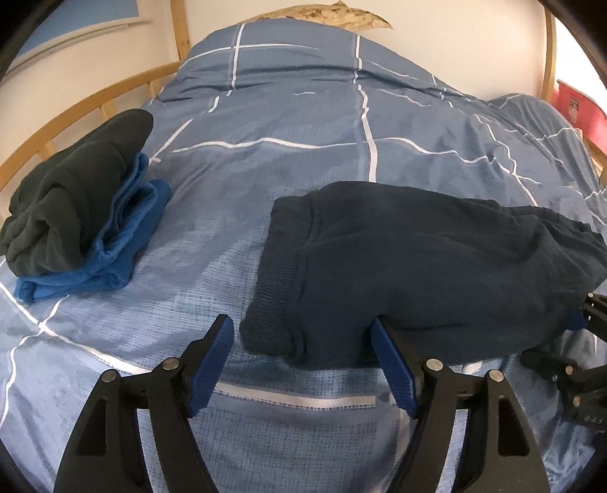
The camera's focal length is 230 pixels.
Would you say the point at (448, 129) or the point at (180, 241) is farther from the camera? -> point at (448, 129)
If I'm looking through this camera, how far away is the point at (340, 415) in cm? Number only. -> 10.2
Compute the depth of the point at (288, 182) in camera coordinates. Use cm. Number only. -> 22.7
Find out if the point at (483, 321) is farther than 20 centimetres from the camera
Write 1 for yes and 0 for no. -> 0
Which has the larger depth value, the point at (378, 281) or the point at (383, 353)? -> point at (378, 281)
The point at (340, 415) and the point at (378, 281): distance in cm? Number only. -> 7.5
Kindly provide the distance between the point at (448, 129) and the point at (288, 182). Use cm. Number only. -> 31.5
